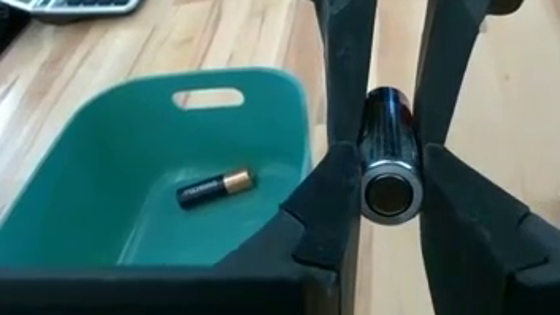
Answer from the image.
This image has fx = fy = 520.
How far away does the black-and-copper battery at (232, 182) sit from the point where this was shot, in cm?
32.6 centimeters.
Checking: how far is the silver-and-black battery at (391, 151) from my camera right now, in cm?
10.1 centimeters.
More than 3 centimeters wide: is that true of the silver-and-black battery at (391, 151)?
Nope.
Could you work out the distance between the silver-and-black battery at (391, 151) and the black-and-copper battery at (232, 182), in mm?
244 millimeters.
